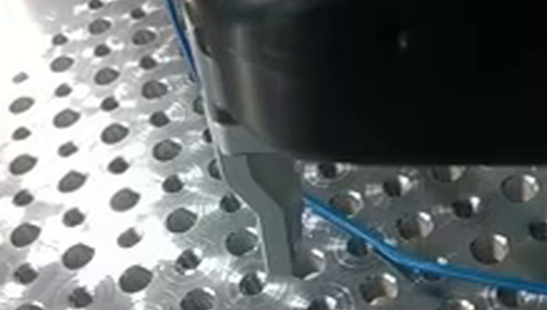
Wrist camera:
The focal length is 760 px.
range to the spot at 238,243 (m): 0.198
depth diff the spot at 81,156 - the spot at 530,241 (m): 0.063
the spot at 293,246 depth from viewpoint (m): 0.161
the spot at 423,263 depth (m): 0.175
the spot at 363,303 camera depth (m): 0.175
